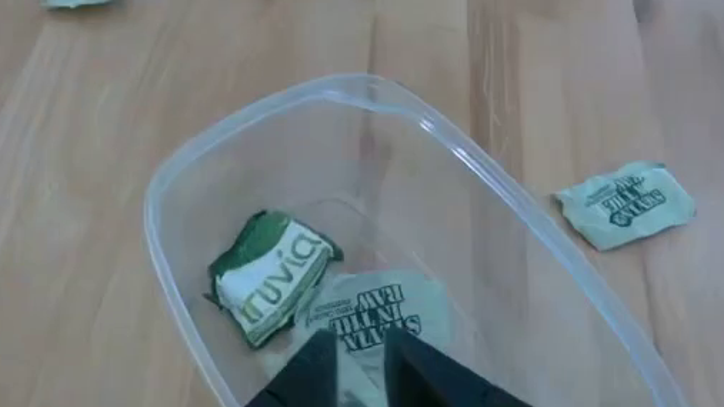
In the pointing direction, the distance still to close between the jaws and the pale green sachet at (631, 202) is 8.9 centimetres.
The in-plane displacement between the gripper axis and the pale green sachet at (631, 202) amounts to 12.0 centimetres to the right and 1.4 centimetres up.
